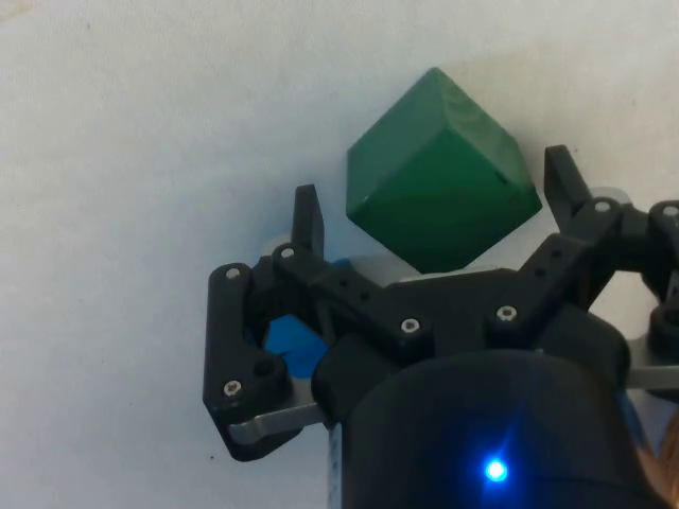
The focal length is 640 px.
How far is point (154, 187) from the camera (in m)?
0.285
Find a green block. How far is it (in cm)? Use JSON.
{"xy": [439, 186], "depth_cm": 22.1}
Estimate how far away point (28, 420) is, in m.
0.391
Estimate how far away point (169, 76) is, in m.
0.253
